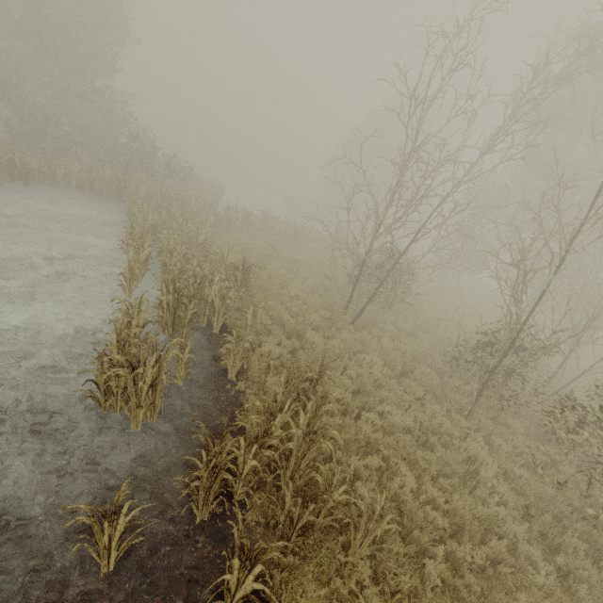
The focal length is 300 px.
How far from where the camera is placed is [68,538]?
3.90m

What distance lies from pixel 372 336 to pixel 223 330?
19.4ft

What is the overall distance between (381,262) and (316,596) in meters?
13.4

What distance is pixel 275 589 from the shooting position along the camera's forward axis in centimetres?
360

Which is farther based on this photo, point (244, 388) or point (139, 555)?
point (244, 388)

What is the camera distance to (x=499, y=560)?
16.8 feet

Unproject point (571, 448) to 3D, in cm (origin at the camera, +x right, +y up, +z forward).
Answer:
(702, -381, 784)

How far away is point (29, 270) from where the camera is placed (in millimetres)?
9555

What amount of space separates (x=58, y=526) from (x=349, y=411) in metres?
5.56

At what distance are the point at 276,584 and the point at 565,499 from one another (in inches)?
270

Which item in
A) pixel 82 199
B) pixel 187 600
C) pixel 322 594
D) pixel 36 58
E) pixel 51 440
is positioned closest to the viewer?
pixel 187 600

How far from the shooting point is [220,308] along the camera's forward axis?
886 centimetres

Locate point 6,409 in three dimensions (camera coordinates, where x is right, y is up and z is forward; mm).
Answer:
(-5155, -1883, 5262)

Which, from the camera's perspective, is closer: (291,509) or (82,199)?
(291,509)

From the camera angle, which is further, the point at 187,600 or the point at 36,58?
the point at 36,58

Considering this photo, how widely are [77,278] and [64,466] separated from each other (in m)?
7.27

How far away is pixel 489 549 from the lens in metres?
5.02

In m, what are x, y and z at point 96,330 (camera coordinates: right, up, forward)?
(-5.34, -0.75, 7.85)

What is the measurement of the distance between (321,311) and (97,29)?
30.2 meters

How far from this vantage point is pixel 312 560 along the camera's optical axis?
13.5 ft

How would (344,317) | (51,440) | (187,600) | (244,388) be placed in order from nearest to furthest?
(187,600)
(51,440)
(244,388)
(344,317)

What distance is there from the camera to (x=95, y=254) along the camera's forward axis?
39.1 feet
